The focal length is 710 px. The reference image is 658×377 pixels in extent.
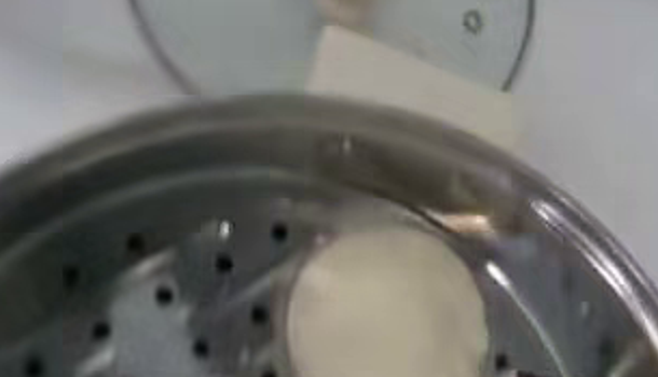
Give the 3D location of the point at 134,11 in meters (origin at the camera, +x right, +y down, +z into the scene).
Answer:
(-0.116, -0.105, 0.435)

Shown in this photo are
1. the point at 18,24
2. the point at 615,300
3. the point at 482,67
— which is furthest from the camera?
the point at 482,67

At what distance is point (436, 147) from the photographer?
0.262 meters

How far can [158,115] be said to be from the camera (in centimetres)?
23.2

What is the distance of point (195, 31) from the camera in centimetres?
43.6

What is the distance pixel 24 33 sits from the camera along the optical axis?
415 mm

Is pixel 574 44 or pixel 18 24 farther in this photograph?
pixel 574 44

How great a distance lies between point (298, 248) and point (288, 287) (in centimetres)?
1.6

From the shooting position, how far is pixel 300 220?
0.270 meters

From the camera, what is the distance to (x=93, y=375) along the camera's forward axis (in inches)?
9.87

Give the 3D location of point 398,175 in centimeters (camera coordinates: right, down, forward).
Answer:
(2.5, -0.4, 25.9)

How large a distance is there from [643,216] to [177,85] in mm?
327

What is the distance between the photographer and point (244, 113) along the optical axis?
0.238m

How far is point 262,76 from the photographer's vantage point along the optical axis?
0.440m

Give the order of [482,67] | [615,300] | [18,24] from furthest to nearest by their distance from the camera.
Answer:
[482,67]
[18,24]
[615,300]

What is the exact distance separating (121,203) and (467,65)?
0.970 ft

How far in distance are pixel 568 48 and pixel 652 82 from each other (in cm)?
7.2

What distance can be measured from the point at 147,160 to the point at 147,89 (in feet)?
0.646

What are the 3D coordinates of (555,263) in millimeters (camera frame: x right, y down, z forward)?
(83, 28, 257)

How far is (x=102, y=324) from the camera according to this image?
25.7cm

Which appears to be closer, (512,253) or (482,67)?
(512,253)

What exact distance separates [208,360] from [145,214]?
6.0cm

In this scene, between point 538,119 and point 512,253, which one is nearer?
point 512,253
